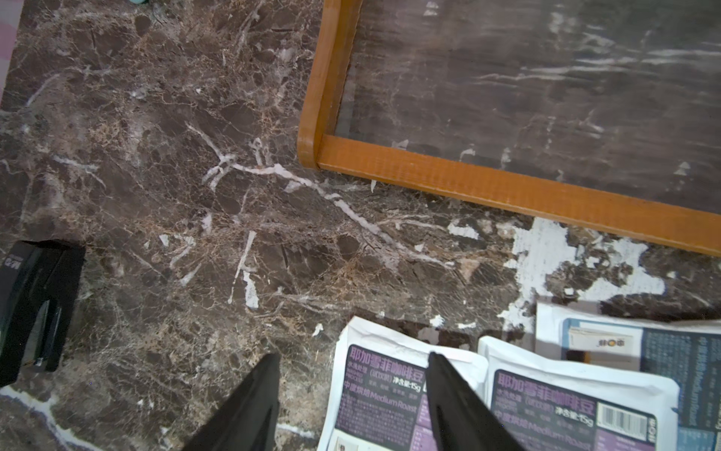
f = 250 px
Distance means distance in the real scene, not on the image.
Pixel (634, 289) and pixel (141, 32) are 41 cm apart.
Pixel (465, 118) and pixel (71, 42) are 34 cm apart.
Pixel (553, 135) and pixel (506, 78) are 5 cm apart.
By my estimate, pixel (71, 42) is 22 cm from the camera.
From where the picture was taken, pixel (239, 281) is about 19 cm away.
